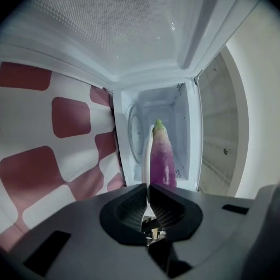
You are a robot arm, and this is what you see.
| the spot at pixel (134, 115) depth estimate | 30 cm. |
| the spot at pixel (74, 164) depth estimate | 12 cm. |
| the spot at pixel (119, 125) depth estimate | 23 cm. |
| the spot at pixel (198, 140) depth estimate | 19 cm. |
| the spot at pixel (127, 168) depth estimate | 25 cm. |
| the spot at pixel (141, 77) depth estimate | 17 cm. |
